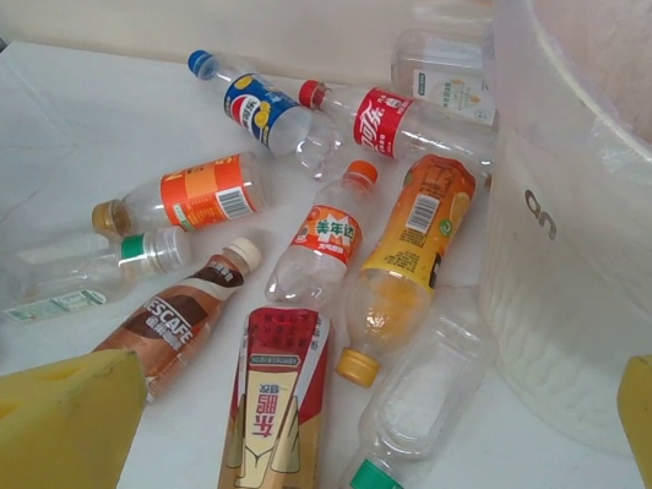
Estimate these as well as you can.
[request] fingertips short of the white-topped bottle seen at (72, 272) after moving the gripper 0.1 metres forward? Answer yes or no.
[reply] Yes.
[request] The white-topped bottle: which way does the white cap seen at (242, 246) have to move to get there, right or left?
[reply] Left.
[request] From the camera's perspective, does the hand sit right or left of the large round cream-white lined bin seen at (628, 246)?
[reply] Left.
